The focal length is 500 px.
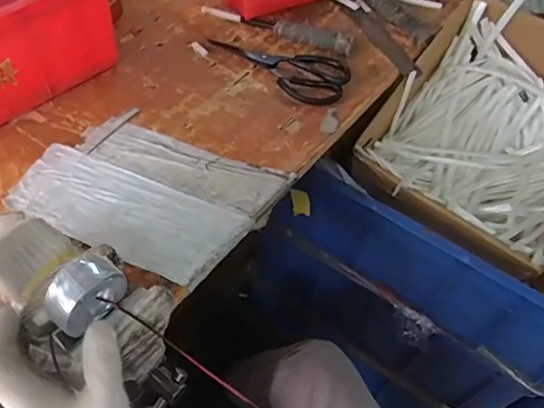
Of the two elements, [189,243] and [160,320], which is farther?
[189,243]

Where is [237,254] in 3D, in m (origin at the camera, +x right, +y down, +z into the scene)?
(-0.098, 0.144, 1.391)

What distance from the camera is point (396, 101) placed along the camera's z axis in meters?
0.832

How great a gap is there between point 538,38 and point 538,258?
0.347 m

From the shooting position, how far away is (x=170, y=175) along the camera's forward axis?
65.4 centimetres

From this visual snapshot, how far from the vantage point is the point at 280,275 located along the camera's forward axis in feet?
3.491

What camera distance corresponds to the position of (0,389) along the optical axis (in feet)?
1.079

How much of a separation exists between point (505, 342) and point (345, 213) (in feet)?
0.997

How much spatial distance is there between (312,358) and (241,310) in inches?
28.34

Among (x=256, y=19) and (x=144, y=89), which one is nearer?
(x=144, y=89)

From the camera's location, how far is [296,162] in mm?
686

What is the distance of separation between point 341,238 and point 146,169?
1.199 feet

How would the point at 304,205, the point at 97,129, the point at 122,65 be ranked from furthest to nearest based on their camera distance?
the point at 304,205
the point at 122,65
the point at 97,129

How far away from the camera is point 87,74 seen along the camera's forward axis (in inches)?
29.83

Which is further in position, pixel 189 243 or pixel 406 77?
pixel 406 77

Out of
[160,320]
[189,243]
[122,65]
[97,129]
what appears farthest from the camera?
[122,65]

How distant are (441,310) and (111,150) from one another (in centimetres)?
56.3

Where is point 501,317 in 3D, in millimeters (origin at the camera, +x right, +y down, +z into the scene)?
(322, 166, 742)

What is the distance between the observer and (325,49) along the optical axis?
833 mm

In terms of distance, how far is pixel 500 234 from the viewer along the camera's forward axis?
744mm

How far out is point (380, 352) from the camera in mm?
1023

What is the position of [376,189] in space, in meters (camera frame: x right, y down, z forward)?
(0.161, -0.018, 0.833)

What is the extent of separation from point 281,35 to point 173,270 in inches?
18.28
